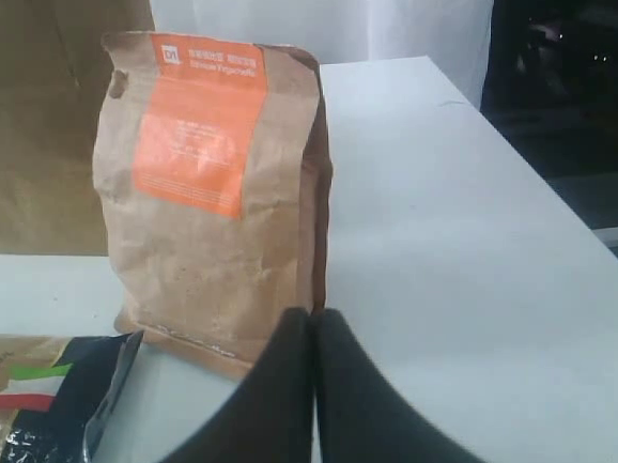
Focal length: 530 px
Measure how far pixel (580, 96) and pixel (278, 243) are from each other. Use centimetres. 202.7 cm.
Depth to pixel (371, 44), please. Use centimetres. 79.8 cm.
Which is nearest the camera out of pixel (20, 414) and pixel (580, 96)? Pixel (20, 414).
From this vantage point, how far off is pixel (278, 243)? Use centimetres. 26.7 cm.
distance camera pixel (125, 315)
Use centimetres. 36.3 cm.
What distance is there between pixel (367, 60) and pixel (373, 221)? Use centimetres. 46.1 cm.
